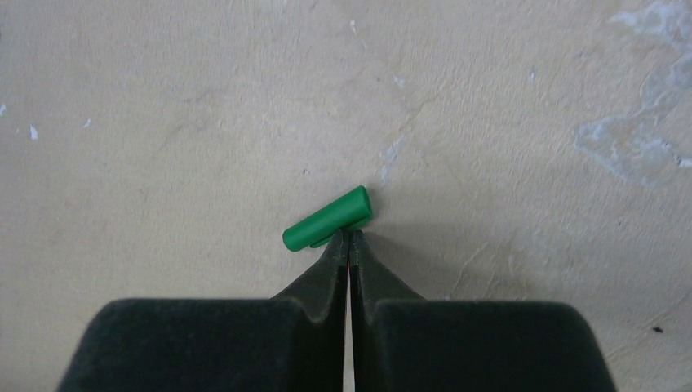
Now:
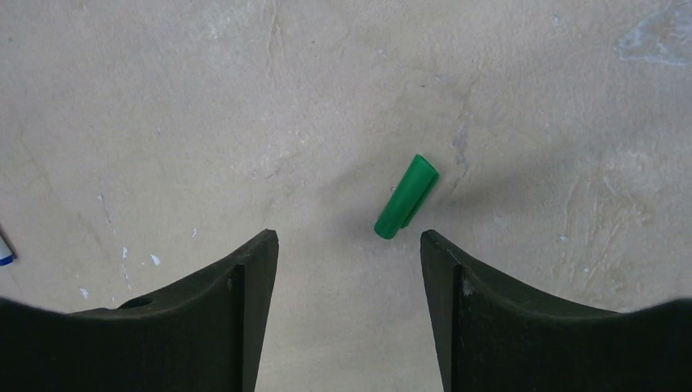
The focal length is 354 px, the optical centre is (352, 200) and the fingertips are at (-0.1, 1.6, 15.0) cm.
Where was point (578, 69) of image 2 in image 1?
[531, 136]
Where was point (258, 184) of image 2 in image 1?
[173, 103]
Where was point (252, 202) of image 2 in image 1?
[160, 120]
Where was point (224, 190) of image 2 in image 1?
[135, 93]
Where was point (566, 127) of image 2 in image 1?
[496, 189]
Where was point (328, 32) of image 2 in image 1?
out of view
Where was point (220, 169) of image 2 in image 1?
[141, 68]
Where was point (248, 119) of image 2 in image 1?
[190, 29]
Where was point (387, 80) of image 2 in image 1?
[345, 56]
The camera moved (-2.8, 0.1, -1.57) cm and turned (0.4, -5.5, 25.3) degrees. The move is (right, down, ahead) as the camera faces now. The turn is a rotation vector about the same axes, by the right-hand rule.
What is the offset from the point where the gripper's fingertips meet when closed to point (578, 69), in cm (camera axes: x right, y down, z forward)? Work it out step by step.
Same point in image 1: (531, 136)
Lens distortion: small
Without the rotation = (531, 136) rotated by (-0.4, 5.5, -25.3) degrees = (527, 54)
Parallax in x = 527 - 578 = -51 px
Pixels from centre = 527 - 352 = 175 px
Depth = (focal length · move right - pixels from centre · move ahead) / parallax = (354 · (-2.8) - 175 · (-1.57)) / (-51) = (-991.2 - (-274.75)) / (-51) = -716.45 / (-51) = 14.0 cm
Right of the camera ≈ 9.1 cm
Down from the camera ≈ -5.3 cm
From the fingertips = (right, down, depth) - fingertips = (9.1, -5.3, 14.0) - (-0.1, 1.6, 15.0) = (9.2, -6.9, -1.0) cm
Between the fingers? no
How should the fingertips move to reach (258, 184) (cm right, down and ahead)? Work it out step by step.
Same point in image 1: (173, 103)
Lens distortion: small
Without the rotation = (173, 103) rotated by (-0.4, 5.5, -25.3) degrees = (191, 185)
Parallax in x = 191 - 258 = -67 px
Pixels from centre = 191 - 352 = -161 px
Depth = (focal length · move right - pixels from centre · move ahead) / parallax = (354 · (-2.8) - (-161) · (-1.57)) / (-67) = (-991.2 - 252.77) / (-67) = -1243.97 / (-67) = 18.6 cm
Right of the camera = (x - centre x) · depth / focal length = (258 - 352) · 18.6 / 354 = -4.9 cm
Down from the camera = (y - centre y) · depth / focal length = (184 - 200) · 18.6 / 354 = -0.8 cm
From the fingertips = (right, down, depth) - fingertips = (-4.9, -0.8, 18.6) - (-0.1, 1.6, 15.0) = (-4.8, -2.4, 3.6) cm
Between the fingers? no
